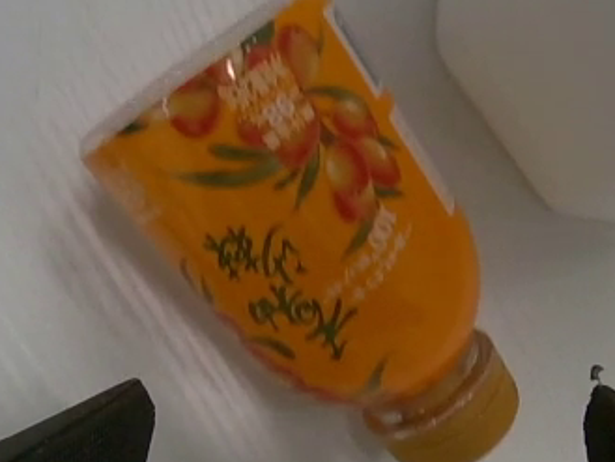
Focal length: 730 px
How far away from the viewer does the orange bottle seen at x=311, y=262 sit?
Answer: roughly 14.1 centimetres
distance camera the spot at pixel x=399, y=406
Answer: roughly 17.1 centimetres
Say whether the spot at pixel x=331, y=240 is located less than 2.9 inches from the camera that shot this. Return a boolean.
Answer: false
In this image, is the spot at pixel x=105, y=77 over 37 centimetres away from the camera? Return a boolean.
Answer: false
